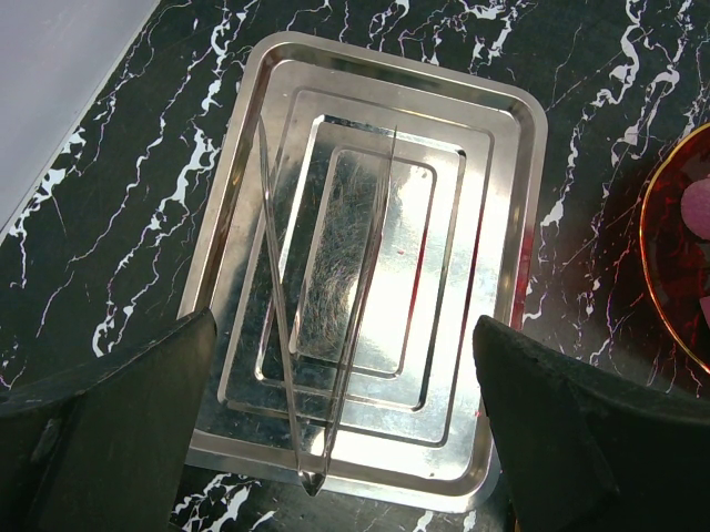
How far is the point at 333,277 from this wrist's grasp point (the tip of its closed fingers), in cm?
19.4

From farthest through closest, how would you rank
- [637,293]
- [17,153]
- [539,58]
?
[539,58] → [637,293] → [17,153]

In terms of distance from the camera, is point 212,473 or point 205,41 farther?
point 205,41

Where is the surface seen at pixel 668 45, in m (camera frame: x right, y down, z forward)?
(0.304, -0.211, 0.405)

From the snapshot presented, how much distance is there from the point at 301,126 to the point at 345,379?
0.207 m

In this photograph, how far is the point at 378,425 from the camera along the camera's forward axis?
1.077 ft

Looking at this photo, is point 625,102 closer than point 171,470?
No

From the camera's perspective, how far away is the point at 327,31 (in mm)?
376

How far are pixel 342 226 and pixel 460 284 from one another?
10.6cm

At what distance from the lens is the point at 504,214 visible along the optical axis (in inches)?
14.31

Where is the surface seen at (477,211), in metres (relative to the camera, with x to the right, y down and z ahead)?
(0.109, -0.048, 0.362)

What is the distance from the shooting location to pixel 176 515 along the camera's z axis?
307 mm

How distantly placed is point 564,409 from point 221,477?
0.959 feet

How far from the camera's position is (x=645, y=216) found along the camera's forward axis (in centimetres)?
36.7

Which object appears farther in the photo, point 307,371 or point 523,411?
point 307,371

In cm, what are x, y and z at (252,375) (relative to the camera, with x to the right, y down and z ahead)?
(-7.1, 8.0, 32.6)

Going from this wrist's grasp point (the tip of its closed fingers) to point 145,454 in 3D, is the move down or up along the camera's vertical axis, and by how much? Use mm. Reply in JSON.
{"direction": "down", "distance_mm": 24}

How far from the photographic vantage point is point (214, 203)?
338mm

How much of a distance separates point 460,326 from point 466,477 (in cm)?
11.4

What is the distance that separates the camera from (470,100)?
377 millimetres

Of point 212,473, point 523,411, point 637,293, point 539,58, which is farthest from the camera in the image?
point 539,58

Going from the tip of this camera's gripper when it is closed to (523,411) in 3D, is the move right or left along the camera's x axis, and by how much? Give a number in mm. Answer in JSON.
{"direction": "right", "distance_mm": 45}

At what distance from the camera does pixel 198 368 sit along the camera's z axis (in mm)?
134

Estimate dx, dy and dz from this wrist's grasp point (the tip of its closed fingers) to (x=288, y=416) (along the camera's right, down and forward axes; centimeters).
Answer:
(-4.1, 9.1, 17.4)

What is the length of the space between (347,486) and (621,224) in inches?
12.35

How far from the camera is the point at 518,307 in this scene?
350 millimetres

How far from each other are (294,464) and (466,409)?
137 mm
